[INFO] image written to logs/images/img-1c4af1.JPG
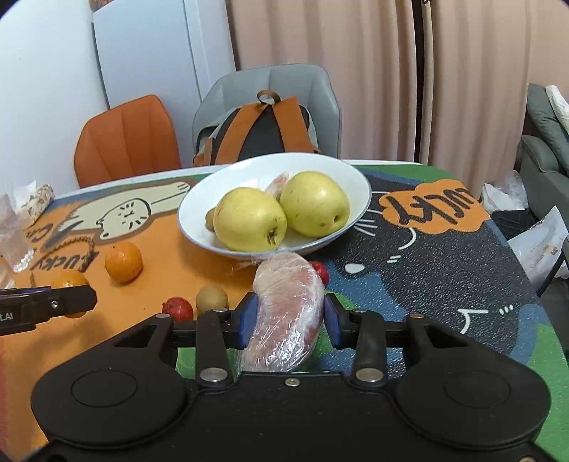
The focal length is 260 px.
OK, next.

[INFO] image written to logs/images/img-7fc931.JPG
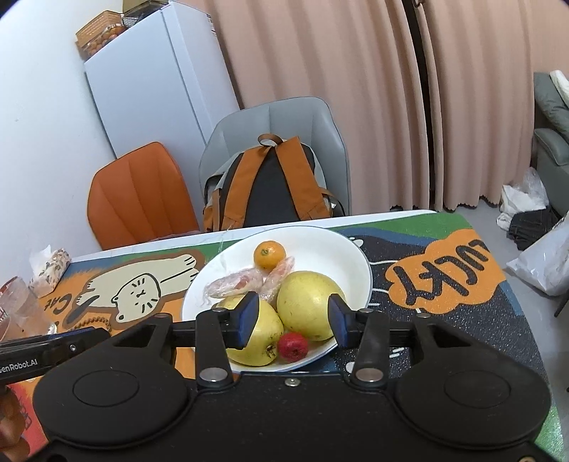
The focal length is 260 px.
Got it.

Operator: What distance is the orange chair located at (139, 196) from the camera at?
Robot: The orange chair located at (139, 196) lies at roughly 97.8 cm from the camera.
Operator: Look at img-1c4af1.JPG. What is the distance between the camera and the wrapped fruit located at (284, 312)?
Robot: In camera coordinates, the wrapped fruit located at (284, 312) has a depth of 11.8 cm.
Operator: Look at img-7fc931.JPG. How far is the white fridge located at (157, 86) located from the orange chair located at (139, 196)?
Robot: The distance from the white fridge located at (157, 86) to the orange chair located at (139, 196) is 46.5 cm.
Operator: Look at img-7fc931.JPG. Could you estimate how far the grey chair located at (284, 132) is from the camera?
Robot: The grey chair located at (284, 132) lies at roughly 73.1 cm from the camera.
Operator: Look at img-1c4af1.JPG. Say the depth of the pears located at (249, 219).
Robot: The distance between the lens and the pears located at (249, 219) is 20.7 cm.
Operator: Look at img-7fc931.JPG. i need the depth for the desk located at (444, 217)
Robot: The desk located at (444, 217) appears at a camera distance of 34.7 cm.
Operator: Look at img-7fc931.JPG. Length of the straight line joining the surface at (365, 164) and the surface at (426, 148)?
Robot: The surface at (365, 164) and the surface at (426, 148) sit about 35.9 cm from each other.
